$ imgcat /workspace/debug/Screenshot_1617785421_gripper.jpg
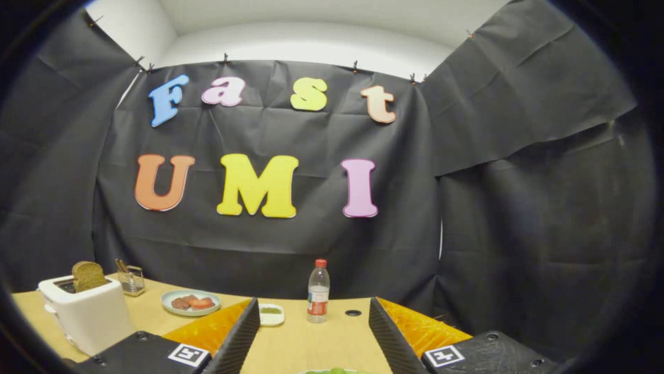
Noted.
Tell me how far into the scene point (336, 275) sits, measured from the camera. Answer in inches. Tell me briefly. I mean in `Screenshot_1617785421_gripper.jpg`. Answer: Estimated at 37.5 inches.
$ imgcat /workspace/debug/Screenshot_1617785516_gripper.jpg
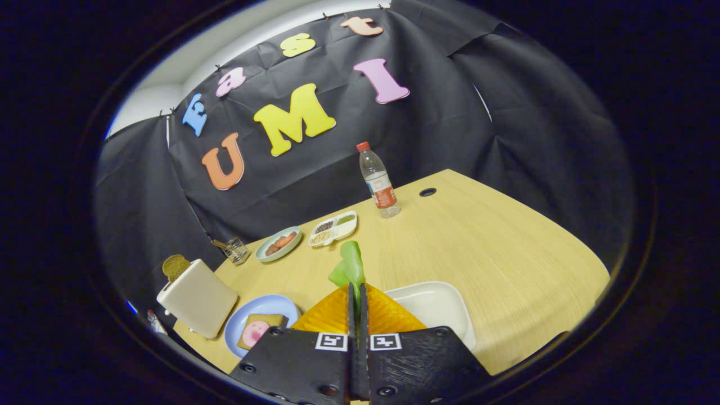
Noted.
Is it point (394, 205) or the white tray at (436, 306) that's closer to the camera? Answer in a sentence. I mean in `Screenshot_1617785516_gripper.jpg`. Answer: That's the white tray at (436, 306).
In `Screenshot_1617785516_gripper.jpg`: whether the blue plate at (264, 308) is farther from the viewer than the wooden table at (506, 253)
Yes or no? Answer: Yes.
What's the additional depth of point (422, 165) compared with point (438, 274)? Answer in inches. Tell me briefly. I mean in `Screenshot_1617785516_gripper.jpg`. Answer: Looks like 21.7 inches.
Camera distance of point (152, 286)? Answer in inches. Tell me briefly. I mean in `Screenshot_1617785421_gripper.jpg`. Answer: About 23.5 inches from the camera.
